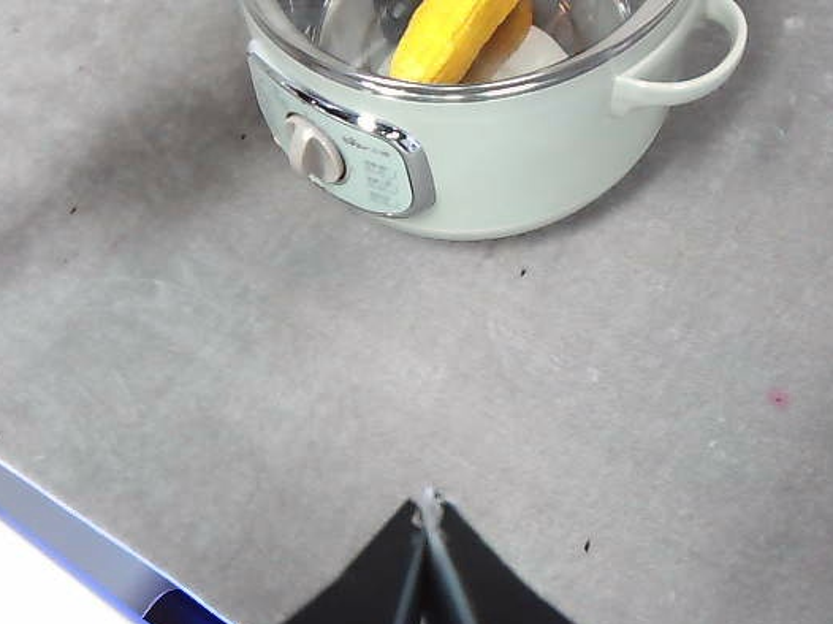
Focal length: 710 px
1. A scanner reads this picture one horizontal line at a time, beginning with the top line. Which of the knob or the corn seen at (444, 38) does it reach first?
The corn.
2. After rotating the image a quarter turn to the left, would the corn sit above or below the knob?
Above.
3. Which direction should the corn be nudged, left or right, to bring it sideways toward the knob in the picture?
Left.
